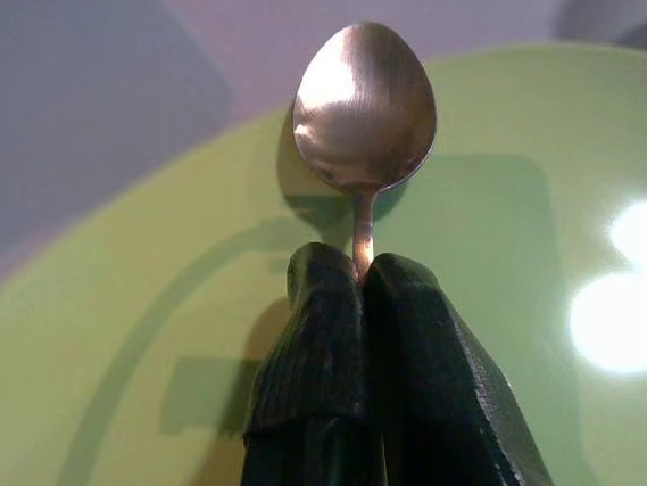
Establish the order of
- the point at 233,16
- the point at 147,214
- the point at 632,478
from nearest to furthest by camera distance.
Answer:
1. the point at 632,478
2. the point at 147,214
3. the point at 233,16

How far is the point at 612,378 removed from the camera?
3.97 inches

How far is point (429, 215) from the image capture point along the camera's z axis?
115mm

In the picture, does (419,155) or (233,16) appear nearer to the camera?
(419,155)

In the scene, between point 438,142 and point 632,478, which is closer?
point 632,478

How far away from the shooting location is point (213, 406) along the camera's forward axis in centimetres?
9.8

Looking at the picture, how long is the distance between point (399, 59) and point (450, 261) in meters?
0.057

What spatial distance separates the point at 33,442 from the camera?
0.316 ft

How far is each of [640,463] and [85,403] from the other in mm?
116

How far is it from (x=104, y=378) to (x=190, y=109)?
96 millimetres

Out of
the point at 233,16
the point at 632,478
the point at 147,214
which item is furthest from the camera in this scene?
the point at 233,16

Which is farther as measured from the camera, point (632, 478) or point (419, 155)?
point (419, 155)

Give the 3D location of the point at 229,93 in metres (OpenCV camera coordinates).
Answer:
(-0.033, -0.052, 0.161)

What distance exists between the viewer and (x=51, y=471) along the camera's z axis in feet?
0.306

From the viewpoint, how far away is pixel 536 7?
6.93 inches

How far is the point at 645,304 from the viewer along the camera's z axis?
0.107 m

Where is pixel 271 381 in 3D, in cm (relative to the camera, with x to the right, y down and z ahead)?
(-0.7, 2.0, 6.6)

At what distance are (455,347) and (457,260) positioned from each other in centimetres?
4.9

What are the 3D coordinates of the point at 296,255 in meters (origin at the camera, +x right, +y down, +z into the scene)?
(-0.006, 0.003, 0.102)

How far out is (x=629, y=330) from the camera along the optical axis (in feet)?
0.345

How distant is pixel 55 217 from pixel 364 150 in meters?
0.092

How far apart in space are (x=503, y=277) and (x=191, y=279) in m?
0.075

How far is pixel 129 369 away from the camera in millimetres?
102
